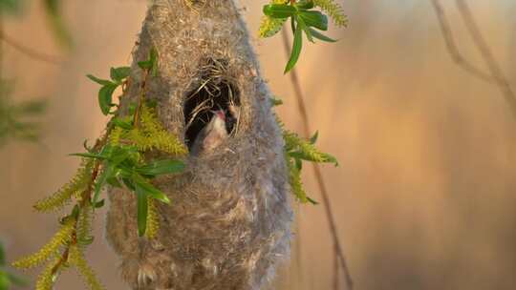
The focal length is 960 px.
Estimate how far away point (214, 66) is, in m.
0.561
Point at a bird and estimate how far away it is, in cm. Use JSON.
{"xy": [211, 134], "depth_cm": 58.5}
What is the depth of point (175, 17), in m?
0.551
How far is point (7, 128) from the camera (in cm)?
43.4
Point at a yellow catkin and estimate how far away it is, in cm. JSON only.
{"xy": [48, 247], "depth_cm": 53.1}
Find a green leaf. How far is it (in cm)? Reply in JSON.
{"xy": [295, 49], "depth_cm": 51.4}
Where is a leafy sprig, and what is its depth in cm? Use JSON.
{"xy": [300, 155], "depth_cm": 60.8}
